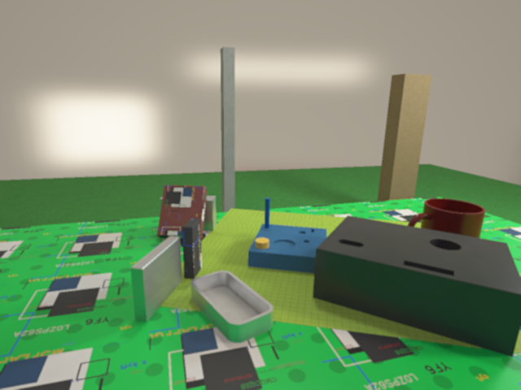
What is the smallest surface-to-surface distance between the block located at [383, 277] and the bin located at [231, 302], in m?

0.071 m

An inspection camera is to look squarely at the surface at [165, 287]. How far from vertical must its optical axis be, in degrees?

90 degrees

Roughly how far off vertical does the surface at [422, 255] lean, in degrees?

90 degrees

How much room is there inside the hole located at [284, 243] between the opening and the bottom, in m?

0.003 m

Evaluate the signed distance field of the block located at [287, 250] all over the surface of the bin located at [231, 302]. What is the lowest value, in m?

0.060 m

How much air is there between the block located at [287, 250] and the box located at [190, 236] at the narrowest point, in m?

0.066 m

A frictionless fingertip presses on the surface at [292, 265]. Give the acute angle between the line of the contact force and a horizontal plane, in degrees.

0 degrees

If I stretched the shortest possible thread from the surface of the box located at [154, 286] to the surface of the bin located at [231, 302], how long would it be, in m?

0.027 m

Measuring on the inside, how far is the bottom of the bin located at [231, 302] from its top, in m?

0.017 m

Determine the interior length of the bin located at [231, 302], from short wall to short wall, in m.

0.101 m

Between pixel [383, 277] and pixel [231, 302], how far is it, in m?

0.174 m

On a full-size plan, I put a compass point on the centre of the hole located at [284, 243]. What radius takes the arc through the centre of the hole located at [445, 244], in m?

0.211 m

